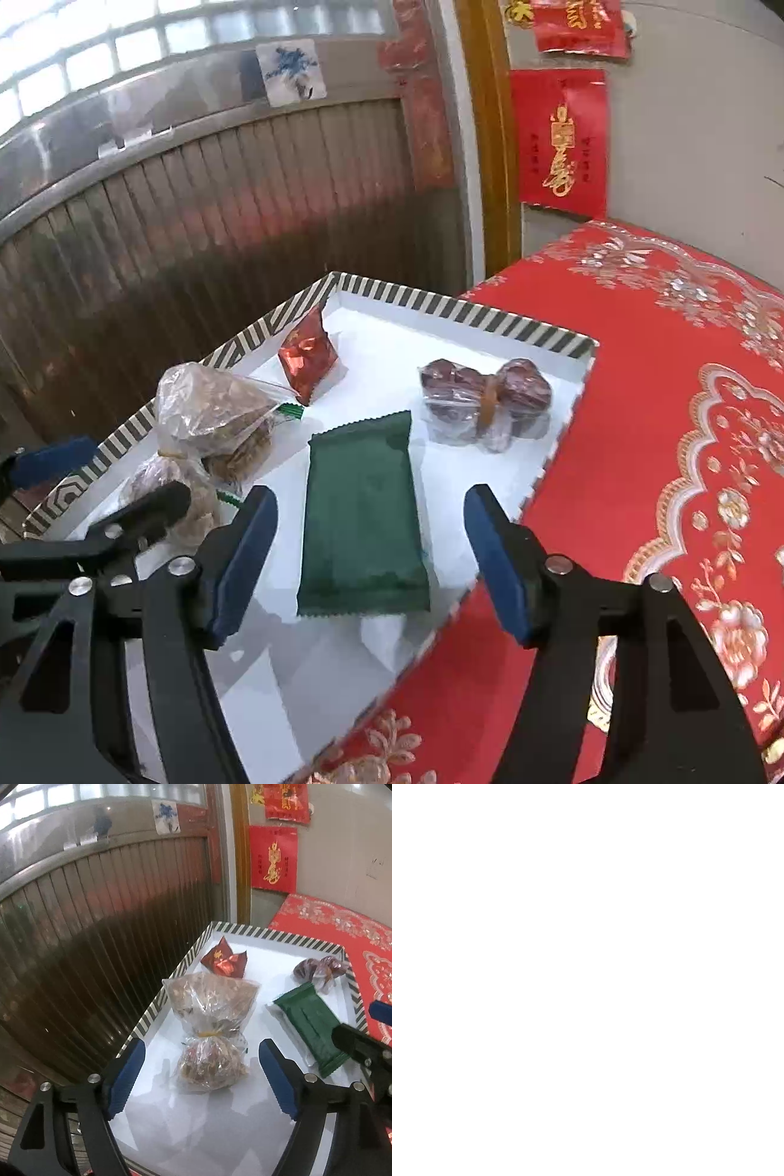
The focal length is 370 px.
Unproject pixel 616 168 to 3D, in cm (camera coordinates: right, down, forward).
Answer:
(35.8, -34.6, 42.4)

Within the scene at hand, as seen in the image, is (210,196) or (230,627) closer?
(230,627)

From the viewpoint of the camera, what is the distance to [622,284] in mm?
319

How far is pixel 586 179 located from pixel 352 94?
1.225 feet

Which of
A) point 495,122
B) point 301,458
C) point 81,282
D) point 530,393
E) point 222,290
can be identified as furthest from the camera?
point 495,122

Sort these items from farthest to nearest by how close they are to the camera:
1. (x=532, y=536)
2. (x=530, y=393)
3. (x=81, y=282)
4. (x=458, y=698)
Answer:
(x=81, y=282) > (x=530, y=393) > (x=458, y=698) > (x=532, y=536)

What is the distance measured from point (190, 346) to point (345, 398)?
0.254 m

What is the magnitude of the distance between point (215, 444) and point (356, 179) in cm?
40.6

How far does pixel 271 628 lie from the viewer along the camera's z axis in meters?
0.138

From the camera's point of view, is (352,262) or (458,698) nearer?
(458,698)

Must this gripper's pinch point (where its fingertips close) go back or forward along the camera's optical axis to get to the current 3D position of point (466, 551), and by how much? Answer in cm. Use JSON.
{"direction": "forward", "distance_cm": 2.8}

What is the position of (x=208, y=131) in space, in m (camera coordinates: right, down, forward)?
(-0.182, -0.270, 0.275)

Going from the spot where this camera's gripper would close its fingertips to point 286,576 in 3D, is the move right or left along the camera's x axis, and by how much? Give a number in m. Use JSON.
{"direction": "left", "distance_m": 0.043}

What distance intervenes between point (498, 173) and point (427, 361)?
481 millimetres

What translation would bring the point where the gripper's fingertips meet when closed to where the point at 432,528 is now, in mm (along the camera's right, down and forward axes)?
(27, 27, 40)

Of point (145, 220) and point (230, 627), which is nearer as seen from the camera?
point (230, 627)

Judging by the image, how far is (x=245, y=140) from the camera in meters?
0.312

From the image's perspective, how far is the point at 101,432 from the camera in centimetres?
33.5

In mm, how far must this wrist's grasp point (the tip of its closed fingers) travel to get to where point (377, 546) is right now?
23

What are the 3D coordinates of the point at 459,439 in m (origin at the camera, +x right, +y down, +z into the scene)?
(0.037, 0.026, 0.199)

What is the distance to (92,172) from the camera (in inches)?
8.41

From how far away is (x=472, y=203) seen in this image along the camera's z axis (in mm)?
572

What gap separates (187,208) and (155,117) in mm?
112

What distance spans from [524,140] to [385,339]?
0.511m

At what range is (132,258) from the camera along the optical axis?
293mm

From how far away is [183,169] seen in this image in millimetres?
285

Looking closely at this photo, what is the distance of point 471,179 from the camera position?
21.30 inches
